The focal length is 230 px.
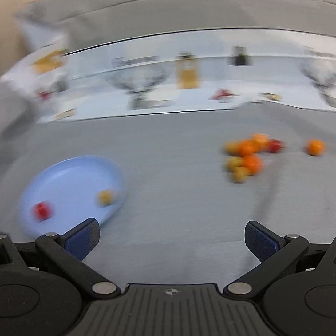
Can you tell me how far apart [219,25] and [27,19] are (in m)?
0.644

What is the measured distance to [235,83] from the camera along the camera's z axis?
25.51 inches

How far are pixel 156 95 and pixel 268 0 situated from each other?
0.467 metres

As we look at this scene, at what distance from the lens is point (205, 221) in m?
0.332

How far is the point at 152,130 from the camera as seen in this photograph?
53.3cm

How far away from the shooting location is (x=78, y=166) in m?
0.438

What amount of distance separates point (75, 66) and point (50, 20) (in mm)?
200

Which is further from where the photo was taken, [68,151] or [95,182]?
[68,151]

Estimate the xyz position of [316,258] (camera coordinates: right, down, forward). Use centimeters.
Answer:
(6.1, 3.8, 7.5)

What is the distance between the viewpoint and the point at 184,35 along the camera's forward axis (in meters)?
0.595

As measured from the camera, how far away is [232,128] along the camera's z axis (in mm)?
508

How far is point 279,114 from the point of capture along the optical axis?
0.517m

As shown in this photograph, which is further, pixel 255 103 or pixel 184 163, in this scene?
pixel 255 103

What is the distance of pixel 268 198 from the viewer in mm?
342

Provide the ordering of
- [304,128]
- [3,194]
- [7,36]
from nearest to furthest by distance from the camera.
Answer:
[3,194] < [304,128] < [7,36]

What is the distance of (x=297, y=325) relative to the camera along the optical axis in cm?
3.8

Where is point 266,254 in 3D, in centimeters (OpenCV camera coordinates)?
(4.8, 4.2, 10.0)

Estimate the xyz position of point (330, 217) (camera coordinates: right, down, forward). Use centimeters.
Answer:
(26.0, 7.9, 29.6)

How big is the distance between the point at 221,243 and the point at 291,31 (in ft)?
2.151

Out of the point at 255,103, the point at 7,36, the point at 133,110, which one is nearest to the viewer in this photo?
the point at 255,103

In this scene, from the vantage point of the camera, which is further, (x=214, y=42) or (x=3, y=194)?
(x=214, y=42)

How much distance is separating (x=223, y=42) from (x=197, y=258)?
1.942 feet

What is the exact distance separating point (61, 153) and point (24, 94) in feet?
0.735
